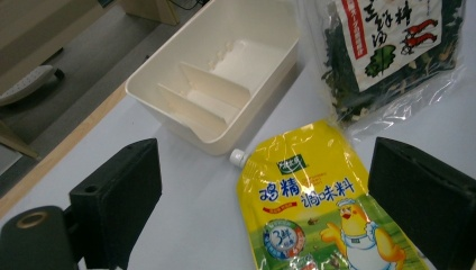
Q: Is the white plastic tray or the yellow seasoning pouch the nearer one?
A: the yellow seasoning pouch
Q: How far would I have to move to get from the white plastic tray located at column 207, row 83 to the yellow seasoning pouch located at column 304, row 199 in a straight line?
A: ~20.9 cm
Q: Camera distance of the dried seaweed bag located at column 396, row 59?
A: ~25.8 cm
